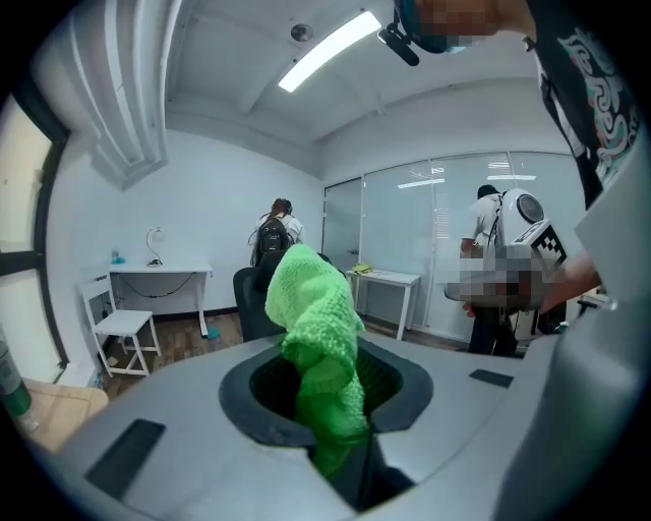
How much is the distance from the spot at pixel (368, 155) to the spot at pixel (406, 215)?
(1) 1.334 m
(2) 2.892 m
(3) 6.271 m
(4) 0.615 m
1
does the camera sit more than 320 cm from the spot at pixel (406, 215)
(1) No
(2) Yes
1
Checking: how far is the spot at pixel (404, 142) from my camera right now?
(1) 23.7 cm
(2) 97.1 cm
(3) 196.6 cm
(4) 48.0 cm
3
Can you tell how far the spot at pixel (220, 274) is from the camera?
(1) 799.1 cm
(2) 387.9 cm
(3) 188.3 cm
3
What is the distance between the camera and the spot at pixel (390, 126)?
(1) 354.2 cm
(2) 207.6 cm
2
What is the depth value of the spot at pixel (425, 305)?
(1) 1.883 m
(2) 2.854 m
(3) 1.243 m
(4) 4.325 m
1
